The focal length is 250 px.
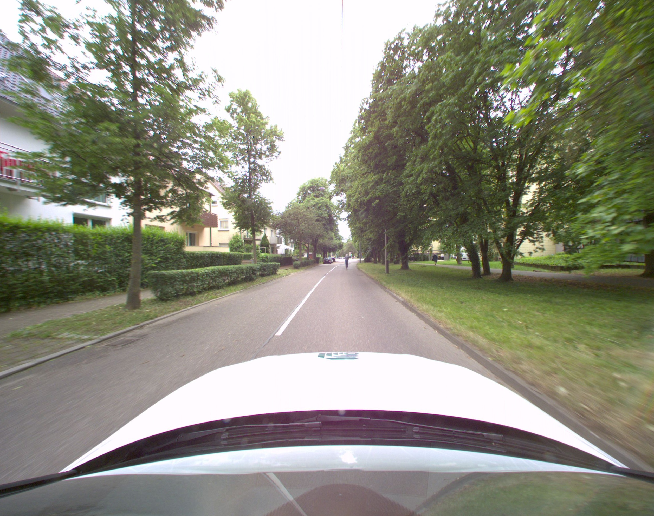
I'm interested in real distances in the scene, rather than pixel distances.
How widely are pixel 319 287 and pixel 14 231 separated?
32.7 feet

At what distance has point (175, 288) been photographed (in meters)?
8.42

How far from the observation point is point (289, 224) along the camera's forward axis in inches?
1285

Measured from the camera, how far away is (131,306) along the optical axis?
673cm

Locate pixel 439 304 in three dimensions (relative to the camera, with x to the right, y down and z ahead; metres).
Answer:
(3.10, 1.26, 6.86)

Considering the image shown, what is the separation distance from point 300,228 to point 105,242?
23526mm

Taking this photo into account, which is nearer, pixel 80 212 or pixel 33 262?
pixel 33 262

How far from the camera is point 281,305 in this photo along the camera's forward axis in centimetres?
805

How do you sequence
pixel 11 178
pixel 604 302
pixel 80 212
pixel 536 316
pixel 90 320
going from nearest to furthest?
pixel 536 316 → pixel 90 320 → pixel 604 302 → pixel 11 178 → pixel 80 212

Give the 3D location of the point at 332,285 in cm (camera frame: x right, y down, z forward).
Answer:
(31, 144, 1366)

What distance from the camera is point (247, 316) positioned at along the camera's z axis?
21.7 feet

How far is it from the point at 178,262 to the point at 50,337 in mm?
9271

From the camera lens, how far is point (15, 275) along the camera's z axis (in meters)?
7.03

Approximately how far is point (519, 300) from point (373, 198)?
309 inches

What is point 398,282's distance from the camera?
1284 cm

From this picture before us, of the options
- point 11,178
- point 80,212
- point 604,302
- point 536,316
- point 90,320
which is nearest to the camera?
point 536,316

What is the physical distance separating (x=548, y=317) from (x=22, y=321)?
11.9 m

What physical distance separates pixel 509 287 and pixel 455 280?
4.12 m

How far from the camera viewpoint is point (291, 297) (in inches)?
372

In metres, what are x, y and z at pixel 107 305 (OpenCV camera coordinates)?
(-6.64, 1.41, 7.86)

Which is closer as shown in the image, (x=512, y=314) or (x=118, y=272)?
(x=512, y=314)

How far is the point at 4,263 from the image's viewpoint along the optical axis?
6692 mm

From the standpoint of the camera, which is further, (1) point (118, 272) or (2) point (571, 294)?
(1) point (118, 272)
